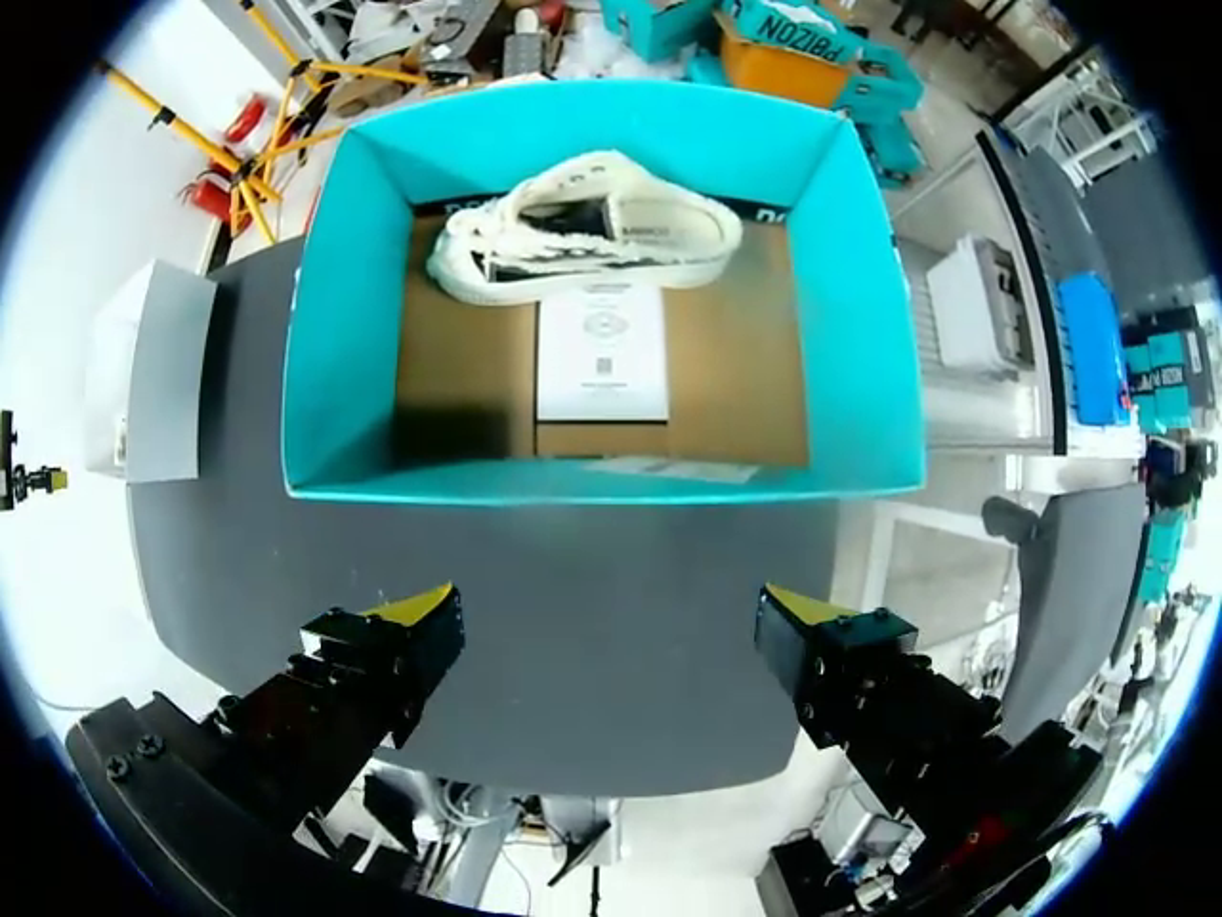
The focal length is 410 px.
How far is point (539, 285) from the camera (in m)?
0.313
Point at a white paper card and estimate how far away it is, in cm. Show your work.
Pixel: (602, 352)
Edge pixels: (539, 355), (665, 355)
Size in the image = 665 - 539 = 126 px
True size ≈ 11.1 cm
Depth = focal length · true size / size in the image = 410 · 11.1 / 126 = 36.1 cm
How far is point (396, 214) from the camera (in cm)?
29.4
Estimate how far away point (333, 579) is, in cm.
34.7
